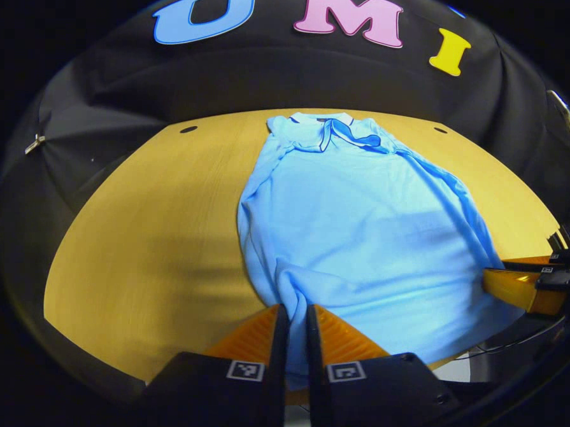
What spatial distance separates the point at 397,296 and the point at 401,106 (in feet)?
2.483

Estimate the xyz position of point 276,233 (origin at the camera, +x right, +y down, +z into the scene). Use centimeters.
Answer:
(-0.9, 2.1, 19.6)

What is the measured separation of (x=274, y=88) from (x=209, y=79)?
0.202 meters

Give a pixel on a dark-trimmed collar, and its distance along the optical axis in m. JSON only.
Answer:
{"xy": [332, 125], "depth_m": 0.393}

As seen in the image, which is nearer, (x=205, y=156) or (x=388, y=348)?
(x=388, y=348)

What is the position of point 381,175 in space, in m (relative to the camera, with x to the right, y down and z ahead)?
(0.136, -0.064, 0.268)

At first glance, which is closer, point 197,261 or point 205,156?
point 197,261

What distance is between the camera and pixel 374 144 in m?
0.329

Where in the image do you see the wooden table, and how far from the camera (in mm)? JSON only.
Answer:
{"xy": [147, 242], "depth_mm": 193}

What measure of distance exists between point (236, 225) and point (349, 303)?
5.36 inches

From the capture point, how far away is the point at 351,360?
0.064 m

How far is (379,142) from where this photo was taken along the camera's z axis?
314mm

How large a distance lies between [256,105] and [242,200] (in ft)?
1.669

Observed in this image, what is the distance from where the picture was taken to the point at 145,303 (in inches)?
5.38

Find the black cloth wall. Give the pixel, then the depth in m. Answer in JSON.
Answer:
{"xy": [274, 83], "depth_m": 0.498}

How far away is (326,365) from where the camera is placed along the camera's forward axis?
58 millimetres

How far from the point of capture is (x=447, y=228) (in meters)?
0.184

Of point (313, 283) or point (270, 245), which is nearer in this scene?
point (313, 283)

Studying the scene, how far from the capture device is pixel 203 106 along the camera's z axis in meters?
0.539

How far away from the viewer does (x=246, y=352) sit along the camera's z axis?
7.3 centimetres
